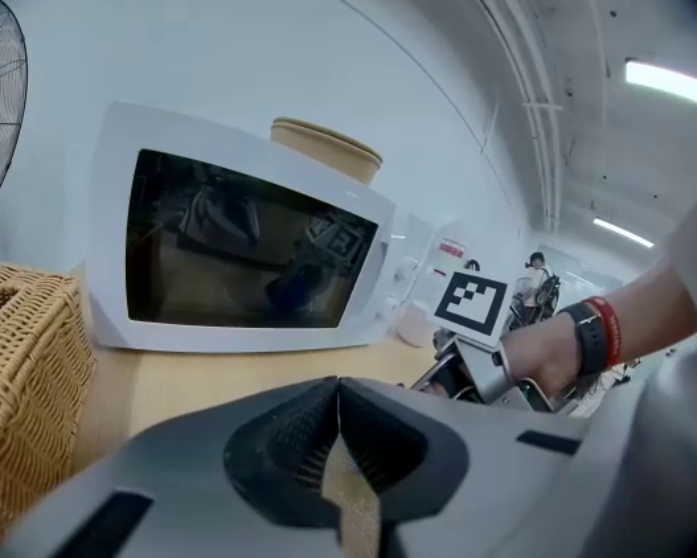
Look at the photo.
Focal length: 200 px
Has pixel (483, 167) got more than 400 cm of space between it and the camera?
no
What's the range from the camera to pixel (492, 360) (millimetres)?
approx. 132 mm
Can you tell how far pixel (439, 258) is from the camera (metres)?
approx. 1.530 m
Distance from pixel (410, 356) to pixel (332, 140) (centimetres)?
approx. 42.4 cm
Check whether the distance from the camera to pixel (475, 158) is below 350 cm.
yes
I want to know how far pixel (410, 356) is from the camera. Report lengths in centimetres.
approx. 41.5 cm
